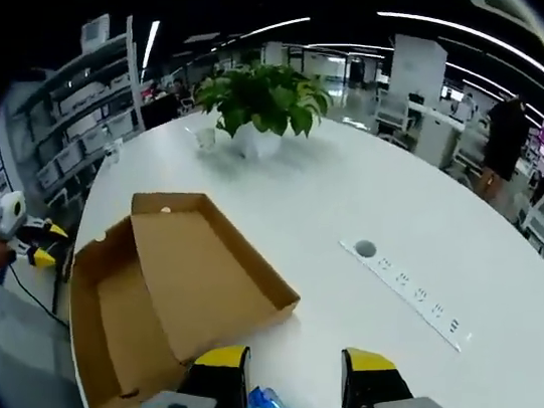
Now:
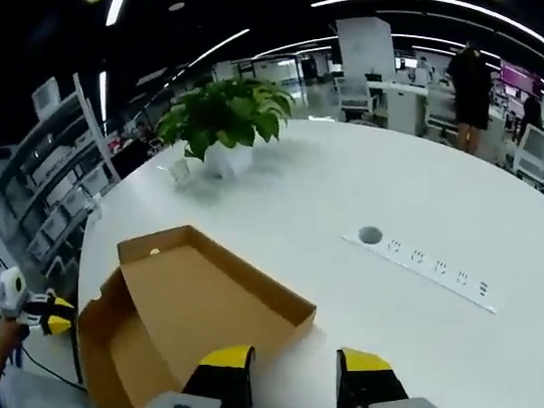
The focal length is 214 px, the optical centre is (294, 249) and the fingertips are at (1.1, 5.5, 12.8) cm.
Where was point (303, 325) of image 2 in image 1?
[283, 311]
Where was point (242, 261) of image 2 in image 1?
[246, 241]
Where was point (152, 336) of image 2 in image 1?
[151, 292]
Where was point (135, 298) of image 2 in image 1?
[139, 251]
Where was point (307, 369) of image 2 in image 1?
[277, 350]
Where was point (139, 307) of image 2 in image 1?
[142, 261]
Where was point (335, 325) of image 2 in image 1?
[313, 317]
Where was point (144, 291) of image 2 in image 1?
[150, 247]
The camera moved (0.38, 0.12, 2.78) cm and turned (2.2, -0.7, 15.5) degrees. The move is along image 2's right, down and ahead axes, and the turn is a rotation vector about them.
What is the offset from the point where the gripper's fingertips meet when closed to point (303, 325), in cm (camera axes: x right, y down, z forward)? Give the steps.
Same point in image 1: (283, 311)
Lens distortion: small
Without the rotation = (283, 311) rotated by (-2.2, 0.7, -15.5) degrees = (304, 320)
Disparity in y = 320 - 325 = -5 px, too small to triangulate
Estimated depth: about 21.3 cm
Right of the camera: about 0.9 cm
Down from the camera: about 8.0 cm
From the fingertips = (right, down, depth) - fingertips = (0.9, 8.0, 21.3) - (1.1, 5.5, 12.8) = (-0.2, 2.5, 8.5) cm
Between the fingers? no
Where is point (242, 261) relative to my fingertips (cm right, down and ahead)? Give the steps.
Same point in image 1: (246, 241)
Lens distortion: small
Without the rotation = (246, 241) rotated by (-2.2, 0.7, -15.5) degrees = (249, 262)
Disparity in x = 249 - 242 = 7 px, too small to triangulate
Estimated depth: about 29.1 cm
Right of the camera: about -7.2 cm
Down from the camera: about 1.8 cm
From the fingertips = (right, down, depth) - fingertips = (-7.2, 1.8, 29.1) - (1.1, 5.5, 12.8) = (-8.3, -3.7, 16.3) cm
Between the fingers? no
